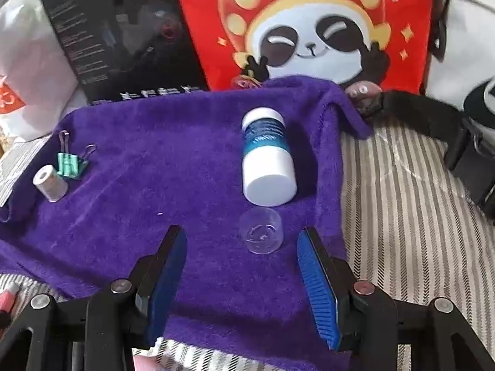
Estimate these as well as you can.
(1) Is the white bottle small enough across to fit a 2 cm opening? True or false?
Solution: False.
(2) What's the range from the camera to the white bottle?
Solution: 18.2 cm.
